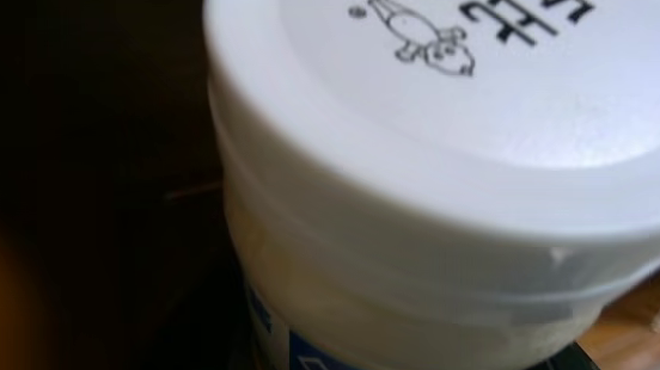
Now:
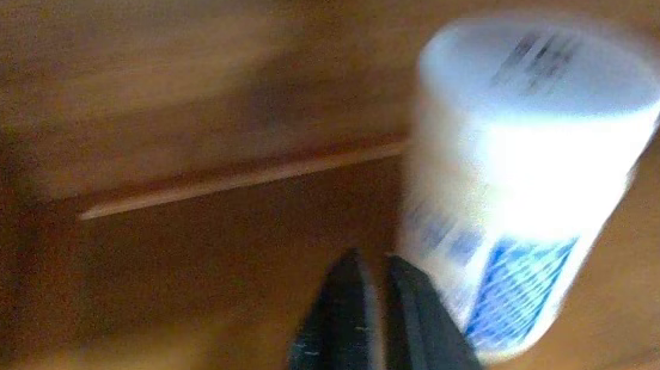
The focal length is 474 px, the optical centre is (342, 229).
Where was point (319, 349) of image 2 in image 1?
on the gripper
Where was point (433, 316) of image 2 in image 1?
on the gripper
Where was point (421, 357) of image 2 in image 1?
on the gripper
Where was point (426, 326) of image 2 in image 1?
on the gripper
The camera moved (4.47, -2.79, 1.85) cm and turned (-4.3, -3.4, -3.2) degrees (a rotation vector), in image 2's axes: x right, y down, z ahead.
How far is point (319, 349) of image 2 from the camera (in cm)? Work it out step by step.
In image 1: it moves with the camera, so can't triangulate
Estimated depth: about 7.9 cm
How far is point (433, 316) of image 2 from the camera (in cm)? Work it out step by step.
In image 1: it moves with the camera, so can't triangulate
Estimated depth: about 8.5 cm
